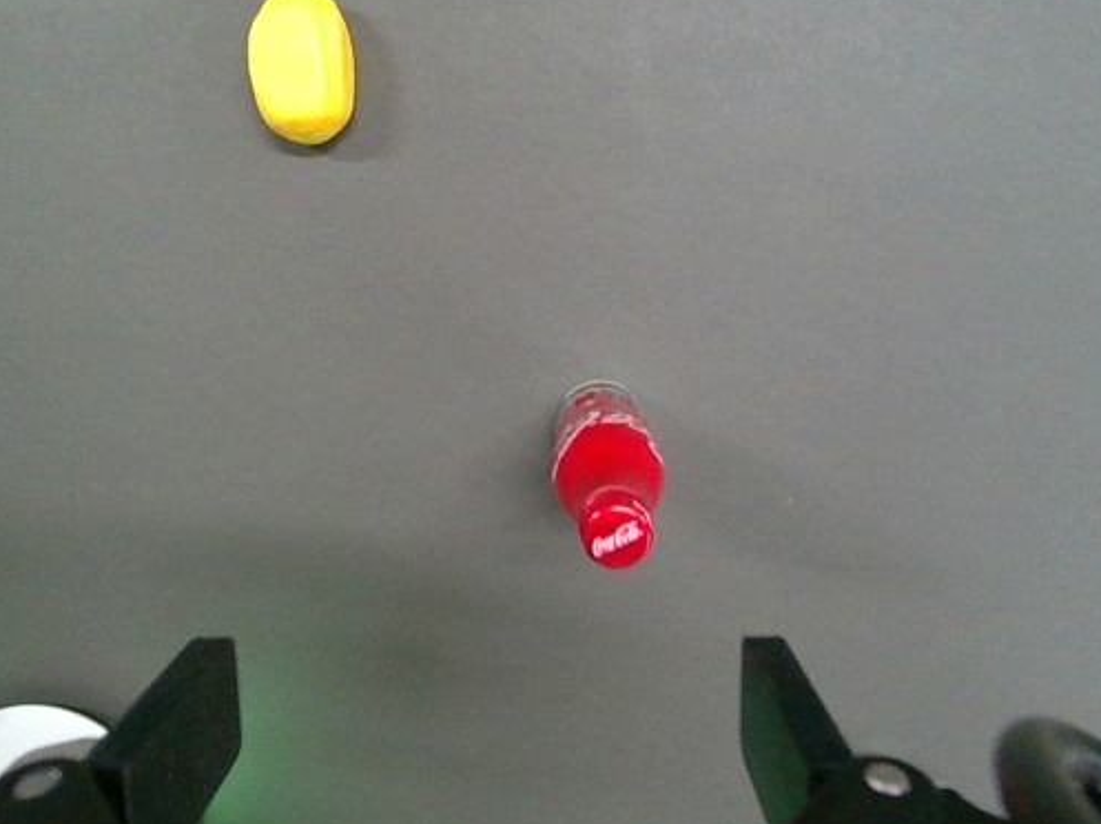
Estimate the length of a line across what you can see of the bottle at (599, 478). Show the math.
Actual size ≈ 4.8 cm
Opposite edges: (558, 498), (657, 452)
Apparent size = sqrt((657 - 558)^2 + (498 - 452)^2) = 109 px
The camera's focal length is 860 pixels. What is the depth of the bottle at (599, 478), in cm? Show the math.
Depth = focal length * actual size / apparent size = 860 * 4.8 / 109 = 37.9 cm
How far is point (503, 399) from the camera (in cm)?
50.3
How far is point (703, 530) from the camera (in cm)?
51.3
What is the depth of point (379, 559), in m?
0.520
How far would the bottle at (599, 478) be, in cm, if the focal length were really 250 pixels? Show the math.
Depth = focal length * actual size / apparent size = 250 * 4.8 / 109 = 11.0 cm
